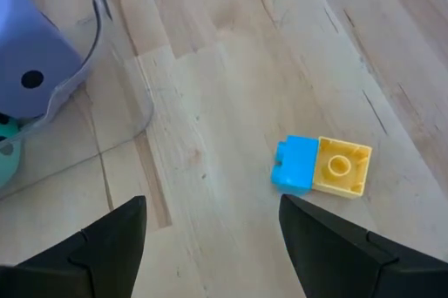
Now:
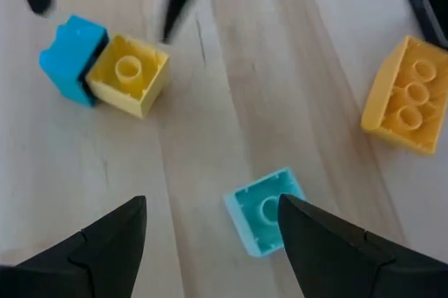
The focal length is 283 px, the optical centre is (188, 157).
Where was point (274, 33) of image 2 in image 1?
[447, 88]
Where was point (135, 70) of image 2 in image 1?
[346, 166]
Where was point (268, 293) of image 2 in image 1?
out of view
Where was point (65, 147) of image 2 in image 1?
hidden
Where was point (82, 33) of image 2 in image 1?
[302, 147]
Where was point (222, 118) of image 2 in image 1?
[421, 181]
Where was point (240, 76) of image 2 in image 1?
[425, 139]
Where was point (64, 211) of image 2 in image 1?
hidden
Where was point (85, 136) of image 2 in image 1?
hidden
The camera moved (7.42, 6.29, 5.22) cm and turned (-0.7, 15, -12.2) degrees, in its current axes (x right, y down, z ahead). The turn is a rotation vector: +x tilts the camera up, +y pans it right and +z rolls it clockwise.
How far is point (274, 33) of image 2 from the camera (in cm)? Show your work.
Same point in image 1: (447, 88)
Lens distortion: small
With the camera's turn undone = (447, 88) rotated by (0.7, -15, 12.2) degrees = (343, 136)
Shift in y = 136 - 33 = 103 px
Pixels from centre = 136 - 157 = -21 px
Depth = (focal length * move down - pixels from centre * move ahead) / shift = (283 * 6.29 - (-21) * 5.22) / 103 = (1780.07 - (-109.62)) / 103 = 1889.69 / 103 = 18.3 cm
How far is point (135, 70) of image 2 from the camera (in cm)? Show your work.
Same point in image 1: (346, 166)
Lens distortion: small
With the camera's turn undone = (346, 166) rotated by (0.7, -15, 12.2) degrees = (255, 184)
Shift in x = 255 - 135 = 120 px
Pixels from centre = 255 - 188 = 67 px
Depth = (focal length * move right - pixels from centre * move ahead) / shift = (283 * 7.42 - 67 * 5.22) / 120 = (2099.86 - 349.74) / 120 = 1750.12 / 120 = 14.6 cm
